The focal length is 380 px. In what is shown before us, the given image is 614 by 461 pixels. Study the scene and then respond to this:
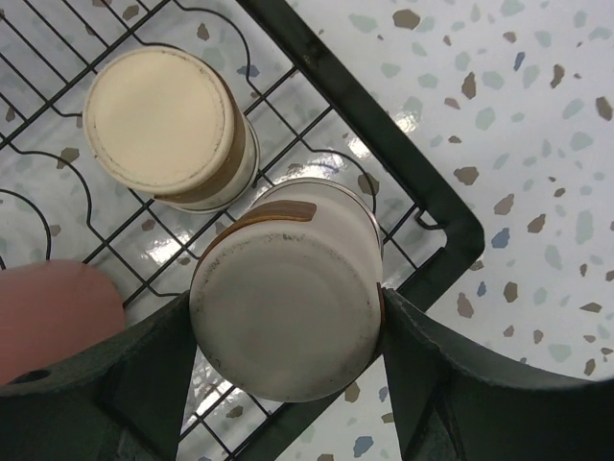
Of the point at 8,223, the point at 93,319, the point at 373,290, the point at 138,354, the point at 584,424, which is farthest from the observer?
the point at 8,223

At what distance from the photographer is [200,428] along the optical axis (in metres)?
0.270

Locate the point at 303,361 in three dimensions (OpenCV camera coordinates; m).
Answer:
(-0.003, 0.042, 0.123)

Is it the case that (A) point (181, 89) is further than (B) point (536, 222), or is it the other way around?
(B) point (536, 222)

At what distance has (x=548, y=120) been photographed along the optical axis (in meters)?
0.293

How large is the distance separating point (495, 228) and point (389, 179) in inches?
3.62

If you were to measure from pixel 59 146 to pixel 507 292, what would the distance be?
349mm

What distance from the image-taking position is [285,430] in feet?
0.730

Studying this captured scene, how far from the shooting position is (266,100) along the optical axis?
264mm

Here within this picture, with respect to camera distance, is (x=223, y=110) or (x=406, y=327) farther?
(x=223, y=110)

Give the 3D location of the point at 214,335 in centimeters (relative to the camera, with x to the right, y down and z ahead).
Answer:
(-3.3, 3.4, 12.4)

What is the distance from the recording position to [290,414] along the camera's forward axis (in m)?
0.227

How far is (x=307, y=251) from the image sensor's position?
0.373ft

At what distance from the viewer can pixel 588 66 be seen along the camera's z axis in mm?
296

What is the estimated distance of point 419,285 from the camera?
0.239 m

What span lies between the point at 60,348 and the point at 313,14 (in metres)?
0.269

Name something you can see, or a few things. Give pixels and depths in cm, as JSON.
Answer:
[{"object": "short tan cup", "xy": [285, 327], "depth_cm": 12.1}, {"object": "red-pink cup", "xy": [53, 311], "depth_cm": 18.3}, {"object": "dish rack", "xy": [384, 134], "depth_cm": 22.8}]

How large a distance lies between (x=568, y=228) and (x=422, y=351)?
0.889 feet
